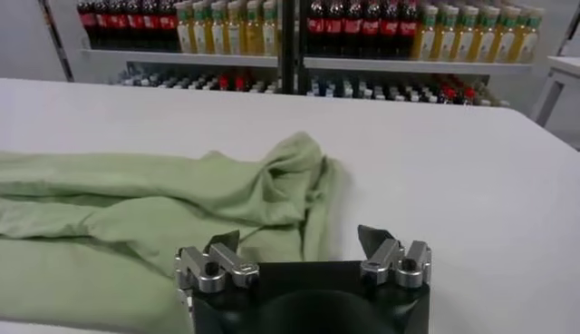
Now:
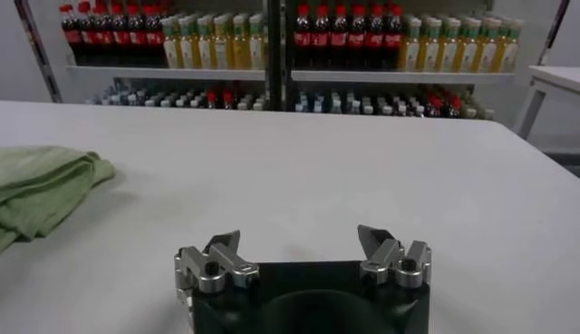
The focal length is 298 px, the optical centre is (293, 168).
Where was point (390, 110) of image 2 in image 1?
[402, 99]
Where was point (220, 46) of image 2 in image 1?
[233, 32]
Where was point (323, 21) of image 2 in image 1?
[338, 7]
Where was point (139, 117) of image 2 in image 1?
[156, 98]
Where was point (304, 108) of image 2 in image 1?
[315, 95]
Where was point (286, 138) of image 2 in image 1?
[301, 121]
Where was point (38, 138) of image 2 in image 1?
[60, 116]
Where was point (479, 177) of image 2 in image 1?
[493, 163]
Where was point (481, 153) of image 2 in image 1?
[496, 140]
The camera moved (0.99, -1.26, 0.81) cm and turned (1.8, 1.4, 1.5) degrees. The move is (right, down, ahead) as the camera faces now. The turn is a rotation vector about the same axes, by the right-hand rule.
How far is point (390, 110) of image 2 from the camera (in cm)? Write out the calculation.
Match in image 1: (402, 99)
Lens distortion: small
Without the rotation = (402, 99) rotated by (-1.8, -1.4, -1.5) degrees = (391, 107)
Disparity in y = 107 - 110 = -3 px, too small to triangulate
Depth by eye ≈ 125.5 cm
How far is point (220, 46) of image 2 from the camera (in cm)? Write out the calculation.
Match in image 1: (233, 32)
Lens distortion: small
Without the rotation = (233, 32) rotated by (-1.8, -1.4, -1.5) degrees = (223, 44)
Disparity in x = 223 - 220 = 3 px, too small to triangulate
Depth by eye ≈ 121.7 cm
